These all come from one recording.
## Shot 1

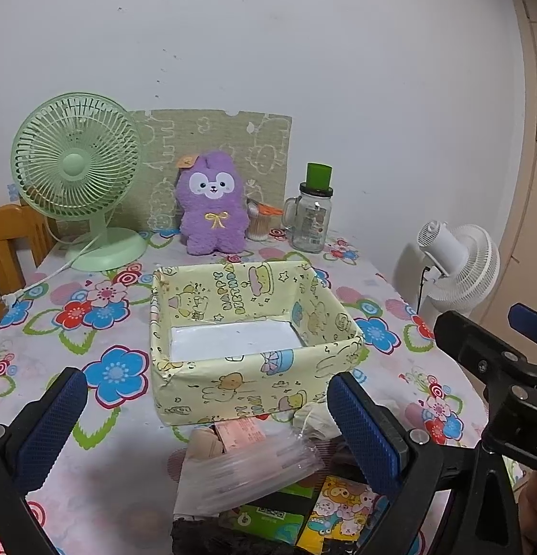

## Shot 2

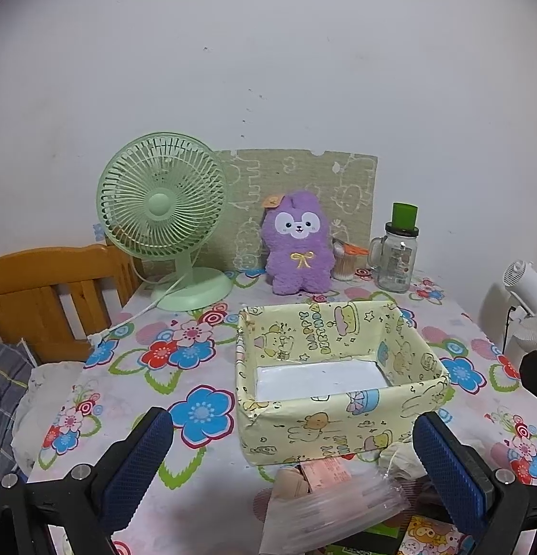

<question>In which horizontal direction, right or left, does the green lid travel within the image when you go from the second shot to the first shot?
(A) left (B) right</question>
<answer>A</answer>
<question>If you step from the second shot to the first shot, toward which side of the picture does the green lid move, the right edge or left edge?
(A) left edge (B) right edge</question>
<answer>A</answer>
